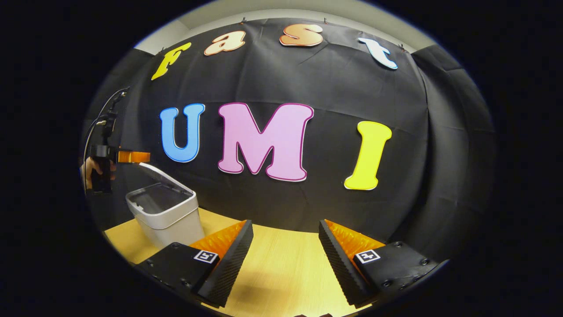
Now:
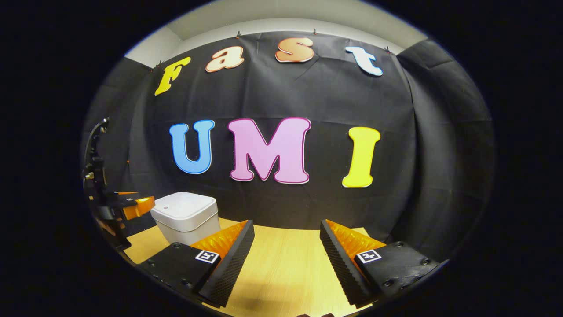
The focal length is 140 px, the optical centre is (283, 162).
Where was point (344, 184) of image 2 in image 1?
[346, 185]
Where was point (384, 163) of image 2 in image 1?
[392, 165]
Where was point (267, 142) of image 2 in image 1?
[261, 130]
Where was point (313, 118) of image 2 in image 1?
[317, 106]
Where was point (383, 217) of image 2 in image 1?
[383, 224]
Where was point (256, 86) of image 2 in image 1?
[254, 68]
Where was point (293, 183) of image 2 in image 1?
[287, 180]
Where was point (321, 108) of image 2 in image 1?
[327, 96]
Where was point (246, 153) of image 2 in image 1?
[236, 141]
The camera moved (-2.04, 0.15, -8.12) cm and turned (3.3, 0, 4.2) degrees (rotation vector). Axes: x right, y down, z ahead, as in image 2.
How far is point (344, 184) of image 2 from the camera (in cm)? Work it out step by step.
Match in image 1: (346, 185)
Lens distortion: small
With the camera's turn undone = (346, 185) rotated by (-3.3, 0, -4.2) degrees = (348, 189)
Disparity in y = 189 − 184 = 5 px, too small to triangulate
Depth by eye ≈ 56.6 cm
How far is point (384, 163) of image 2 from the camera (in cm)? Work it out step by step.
Match in image 1: (392, 165)
Lens distortion: too large to triangulate
Depth by eye ≈ 53.0 cm
